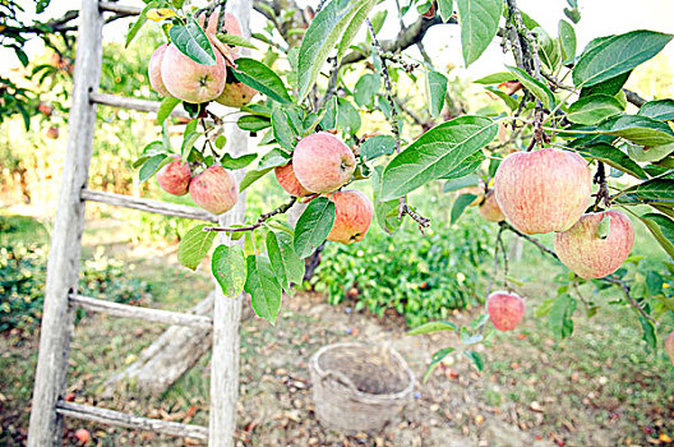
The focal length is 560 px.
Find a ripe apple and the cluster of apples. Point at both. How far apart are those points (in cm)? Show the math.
Ripe apple: at (543, 189), depth ≈ 47.1 cm
Cluster of apples: at (557, 212), depth ≈ 48.2 cm
Gap across the image ≈ 2.5 cm
Depth gap = 48.2 - 47.1 = 1.1 cm
Total distance = √(gap across the image² + depth gap²) = √(2.5² + 1.1²) = 2.7 cm
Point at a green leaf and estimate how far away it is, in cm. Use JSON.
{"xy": [437, 153], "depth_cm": 45.0}
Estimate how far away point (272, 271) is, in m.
0.579
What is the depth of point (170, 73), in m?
0.557
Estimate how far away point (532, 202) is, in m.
0.480
